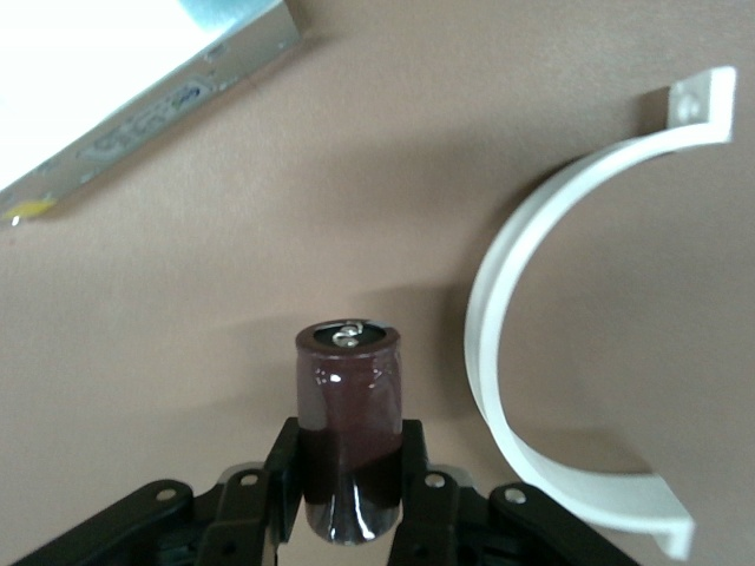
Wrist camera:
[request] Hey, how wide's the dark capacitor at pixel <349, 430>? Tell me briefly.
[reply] In reality, the dark capacitor at pixel <349, 430> is 2.9cm wide.
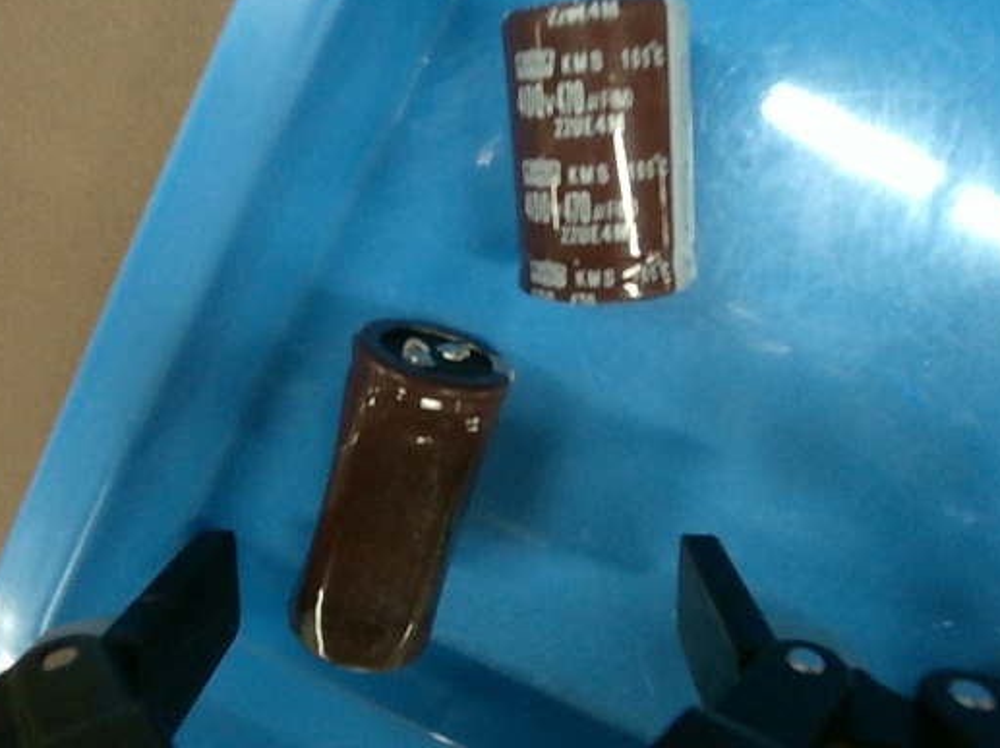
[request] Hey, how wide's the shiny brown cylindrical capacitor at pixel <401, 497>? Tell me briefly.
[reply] In reality, the shiny brown cylindrical capacitor at pixel <401, 497> is 2.4cm wide.
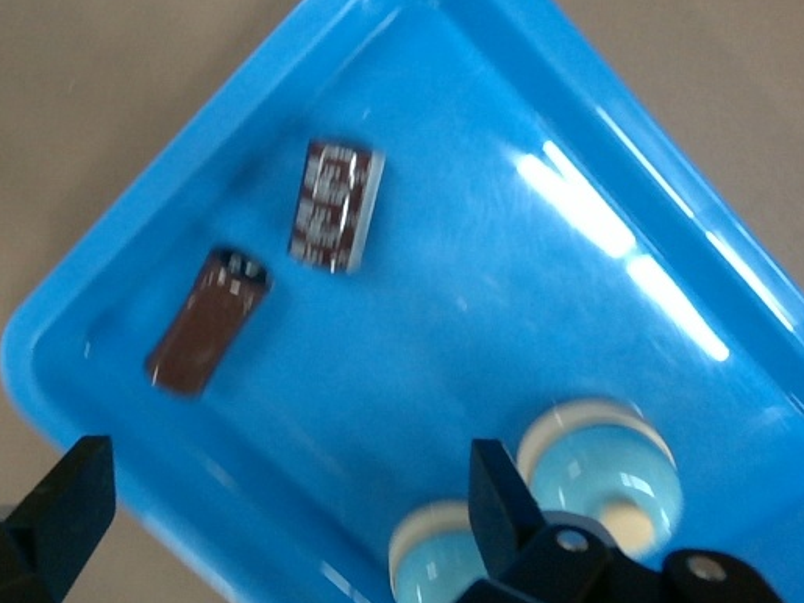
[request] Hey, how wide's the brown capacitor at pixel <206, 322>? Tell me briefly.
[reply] In reality, the brown capacitor at pixel <206, 322> is 2.3cm wide.
